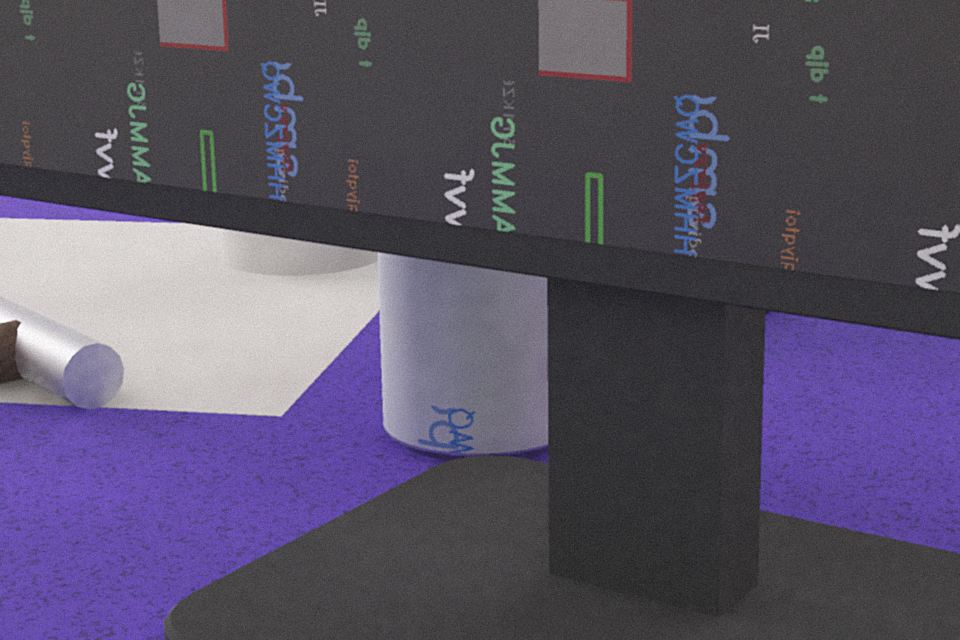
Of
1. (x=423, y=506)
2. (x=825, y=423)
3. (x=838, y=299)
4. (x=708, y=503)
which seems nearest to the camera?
(x=838, y=299)

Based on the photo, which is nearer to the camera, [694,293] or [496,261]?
[694,293]

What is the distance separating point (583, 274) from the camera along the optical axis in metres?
0.47

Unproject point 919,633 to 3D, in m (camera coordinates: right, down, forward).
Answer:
(0.118, 0.084, 0.473)

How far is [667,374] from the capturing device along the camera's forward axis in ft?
1.56

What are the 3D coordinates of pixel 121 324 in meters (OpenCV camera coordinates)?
(-0.166, 0.002, 0.814)

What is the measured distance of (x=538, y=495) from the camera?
0.57 m

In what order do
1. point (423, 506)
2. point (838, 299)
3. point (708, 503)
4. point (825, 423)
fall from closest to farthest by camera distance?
point (838, 299), point (708, 503), point (423, 506), point (825, 423)

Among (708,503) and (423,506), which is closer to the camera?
(708,503)

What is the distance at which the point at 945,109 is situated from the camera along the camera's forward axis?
404mm

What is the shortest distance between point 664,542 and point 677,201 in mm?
100

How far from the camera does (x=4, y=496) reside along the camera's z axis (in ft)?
2.00

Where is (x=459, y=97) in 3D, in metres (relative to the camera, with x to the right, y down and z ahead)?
(-0.006, -0.061, 0.480)

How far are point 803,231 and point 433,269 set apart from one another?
20.4 centimetres

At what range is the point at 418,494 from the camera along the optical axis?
1.892 ft

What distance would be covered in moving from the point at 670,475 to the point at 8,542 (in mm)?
225

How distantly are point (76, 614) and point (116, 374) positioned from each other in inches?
7.75

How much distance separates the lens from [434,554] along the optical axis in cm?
53.0

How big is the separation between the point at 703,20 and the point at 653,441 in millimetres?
118

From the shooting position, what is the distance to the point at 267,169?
1.723ft

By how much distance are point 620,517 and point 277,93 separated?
0.520 ft

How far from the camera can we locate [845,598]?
1.624ft

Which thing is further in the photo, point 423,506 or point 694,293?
point 423,506
